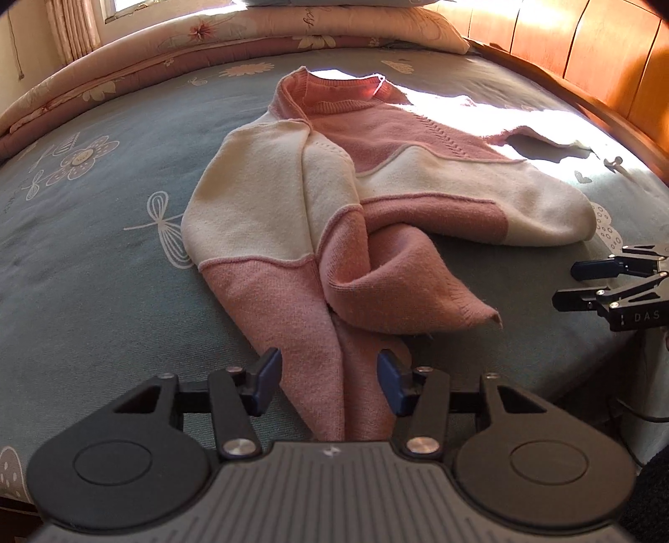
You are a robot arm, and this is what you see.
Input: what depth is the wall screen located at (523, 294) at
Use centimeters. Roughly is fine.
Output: wall screen not found
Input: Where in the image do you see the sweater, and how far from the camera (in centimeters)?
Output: (326, 368), 17 centimeters
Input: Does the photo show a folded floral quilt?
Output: yes
